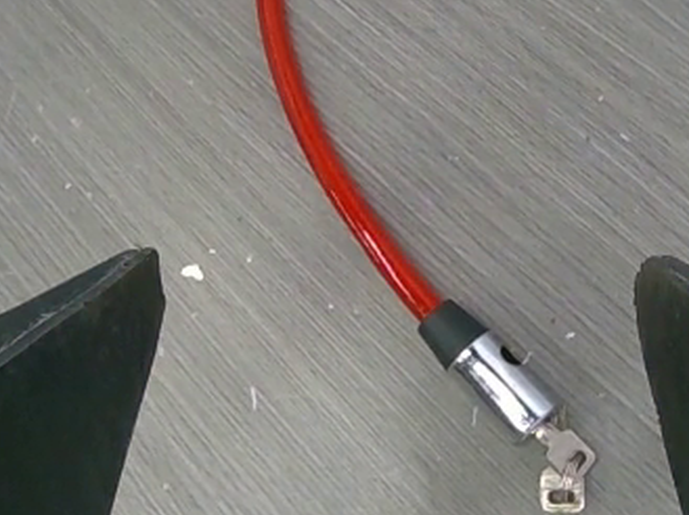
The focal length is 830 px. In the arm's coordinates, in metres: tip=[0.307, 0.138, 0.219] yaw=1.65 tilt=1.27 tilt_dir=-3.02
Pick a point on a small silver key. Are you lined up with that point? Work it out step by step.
Small silver key: pixel (564, 480)
Going straight down, the gripper lands at: (468, 405)
Error right in the image ≈ 0.036 m
Error up in the image ≈ -0.029 m
Image right, in the arm's axes = (cos(yaw), sin(yaw)) = (cos(1.65), sin(1.65)) = (-0.079, 0.997)
Image up, in the arm's axes = (-sin(yaw), cos(yaw)) = (-0.997, -0.079)
Move = error right × image right + error up × image up = 0.036 × (-0.079, 0.997) + (-0.029) × (-0.997, -0.079) = (0.026, 0.038) m
Goal = tip + move = (0.307, 0.138) + (0.026, 0.038) = (0.333, 0.176) m
Distance to move = √(0.026² + 0.038²) = 0.046 m
Lined up (within 0.02 m)? 0.046 ≥ 0.02, so no
